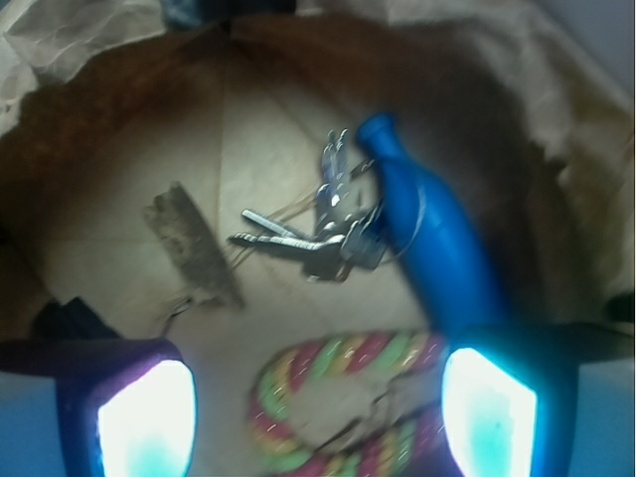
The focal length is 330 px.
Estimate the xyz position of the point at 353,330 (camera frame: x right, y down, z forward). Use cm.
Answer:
(2.6, 4.4, 16.7)

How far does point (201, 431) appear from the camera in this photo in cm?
16.1

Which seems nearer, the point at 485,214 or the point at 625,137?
the point at 625,137

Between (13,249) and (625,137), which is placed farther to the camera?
(13,249)

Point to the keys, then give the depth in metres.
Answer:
[318, 234], 0.166 metres

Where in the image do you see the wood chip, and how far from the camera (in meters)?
(194, 246), 0.145 meters

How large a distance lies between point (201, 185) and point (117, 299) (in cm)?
7.1

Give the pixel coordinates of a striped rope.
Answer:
[322, 360]

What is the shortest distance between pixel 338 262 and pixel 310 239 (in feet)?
0.060

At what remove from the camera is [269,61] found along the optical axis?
0.540ft

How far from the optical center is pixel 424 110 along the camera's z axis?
140mm

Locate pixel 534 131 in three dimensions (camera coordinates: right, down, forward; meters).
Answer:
(0.070, -0.034, 0.095)

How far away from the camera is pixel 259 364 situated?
164 millimetres

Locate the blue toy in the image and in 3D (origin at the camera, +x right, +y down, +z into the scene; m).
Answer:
[437, 242], at (0.060, 0.000, 0.145)

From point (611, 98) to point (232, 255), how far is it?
0.154 metres

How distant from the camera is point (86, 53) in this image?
7.7 centimetres

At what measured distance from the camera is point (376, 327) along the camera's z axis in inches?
6.59

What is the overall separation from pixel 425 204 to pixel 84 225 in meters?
0.165

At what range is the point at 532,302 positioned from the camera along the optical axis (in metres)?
0.143

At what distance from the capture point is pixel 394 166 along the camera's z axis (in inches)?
5.90
